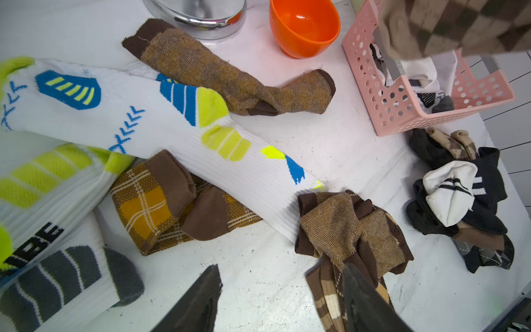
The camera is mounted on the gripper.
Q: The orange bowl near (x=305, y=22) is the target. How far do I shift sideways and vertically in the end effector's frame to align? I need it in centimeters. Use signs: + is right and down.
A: [5.1, -14.8]
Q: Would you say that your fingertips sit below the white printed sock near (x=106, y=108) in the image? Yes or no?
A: yes
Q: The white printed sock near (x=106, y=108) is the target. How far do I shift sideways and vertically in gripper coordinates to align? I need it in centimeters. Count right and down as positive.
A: [-16.5, -5.3]
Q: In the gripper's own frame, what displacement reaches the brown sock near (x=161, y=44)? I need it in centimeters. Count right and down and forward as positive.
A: [-12.4, -10.8, 17.7]
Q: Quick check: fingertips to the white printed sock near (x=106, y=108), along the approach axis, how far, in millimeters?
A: 124
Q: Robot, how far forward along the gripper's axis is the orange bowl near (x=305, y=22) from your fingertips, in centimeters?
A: 31.5
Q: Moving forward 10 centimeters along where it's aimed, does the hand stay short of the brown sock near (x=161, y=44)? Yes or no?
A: yes
